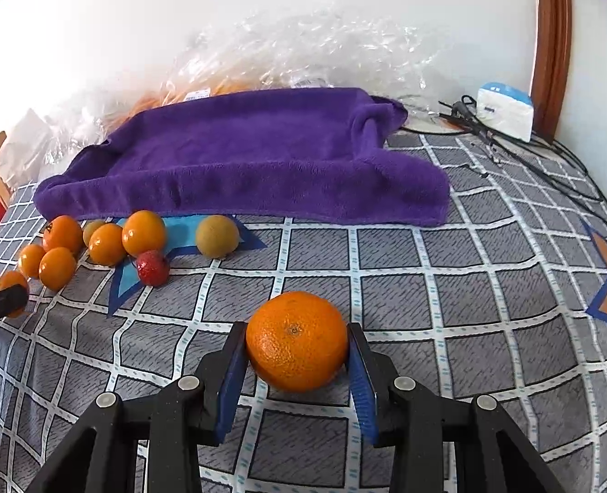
Depth to point (374, 46), please. (Unit: cm) Relative to the camera, point (374, 46) sits at a depth of 33.1 cm.
What's the distance from my viewpoint to point (282, 419) (cm)? In camera coordinates, point (282, 419) has a depth of 10.3 cm.
Guess how far point (233, 50) is from the lens. (Unit: cm) The estimated depth of point (233, 50) from the camera is 37.6 cm.
